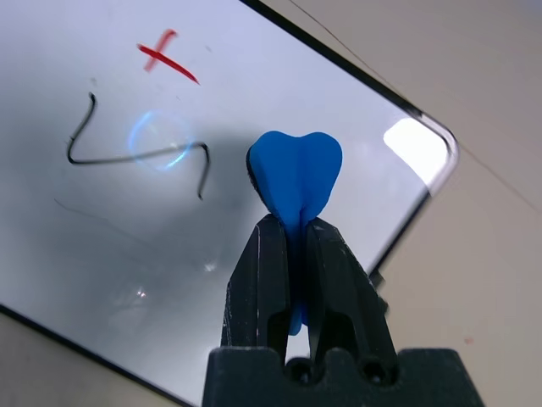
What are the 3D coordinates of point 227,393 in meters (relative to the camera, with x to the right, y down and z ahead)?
(-0.006, 0.031, 0.054)

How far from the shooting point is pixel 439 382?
0.198 ft

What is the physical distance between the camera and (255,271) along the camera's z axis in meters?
0.09

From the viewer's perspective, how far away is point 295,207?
0.11 metres

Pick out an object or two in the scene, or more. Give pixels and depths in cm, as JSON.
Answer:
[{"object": "eraser", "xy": [295, 174], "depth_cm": 11.6}]

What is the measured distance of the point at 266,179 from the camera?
116mm

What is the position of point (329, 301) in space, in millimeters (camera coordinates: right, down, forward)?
(15, 23, 79)

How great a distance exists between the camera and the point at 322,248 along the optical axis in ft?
0.31

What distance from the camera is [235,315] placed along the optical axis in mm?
77

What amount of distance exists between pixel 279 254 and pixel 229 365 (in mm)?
41

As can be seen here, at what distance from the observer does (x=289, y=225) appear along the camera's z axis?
112mm

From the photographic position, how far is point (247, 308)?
7.8cm
